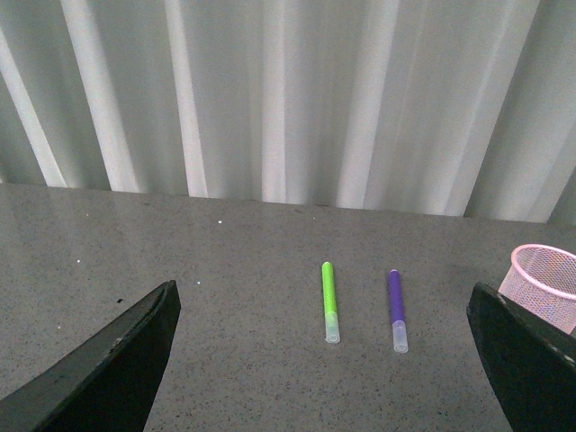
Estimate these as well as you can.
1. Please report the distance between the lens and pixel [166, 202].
27.0 inches.
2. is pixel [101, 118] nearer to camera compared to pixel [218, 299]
Nope.
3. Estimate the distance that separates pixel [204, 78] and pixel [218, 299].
13.7 inches.
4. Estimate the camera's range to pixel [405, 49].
21.1 inches.
